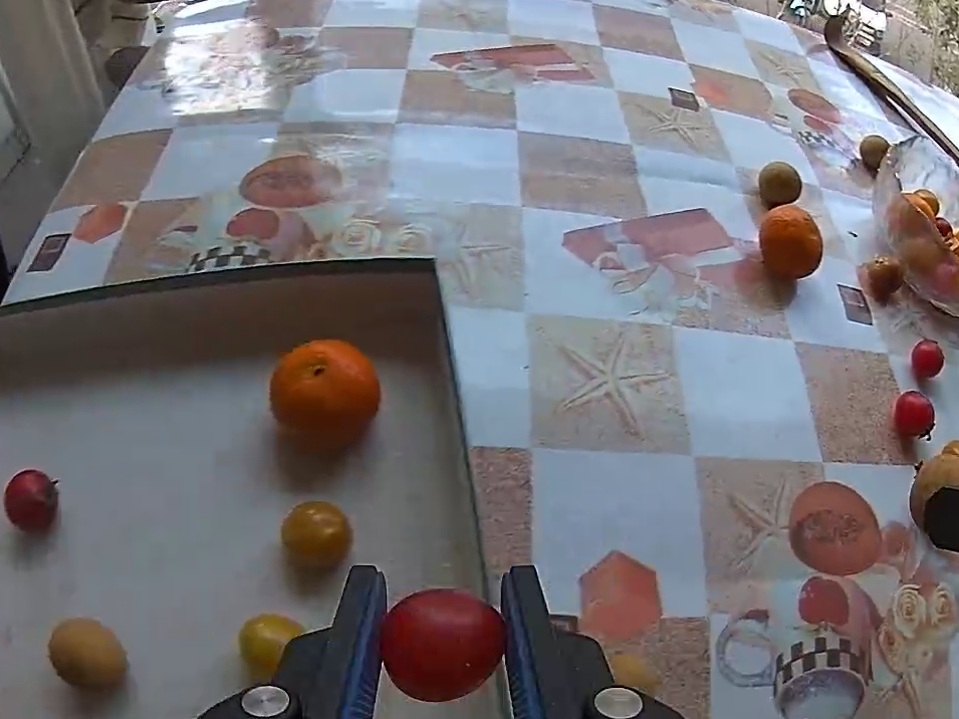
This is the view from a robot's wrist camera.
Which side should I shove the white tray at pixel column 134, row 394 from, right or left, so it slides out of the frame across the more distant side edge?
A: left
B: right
A
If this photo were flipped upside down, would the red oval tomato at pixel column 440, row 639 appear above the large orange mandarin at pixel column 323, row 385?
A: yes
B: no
A
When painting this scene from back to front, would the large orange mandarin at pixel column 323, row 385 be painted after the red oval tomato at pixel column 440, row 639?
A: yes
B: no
B
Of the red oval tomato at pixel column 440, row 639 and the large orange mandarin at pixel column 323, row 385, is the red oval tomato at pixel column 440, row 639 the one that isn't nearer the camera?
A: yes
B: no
B
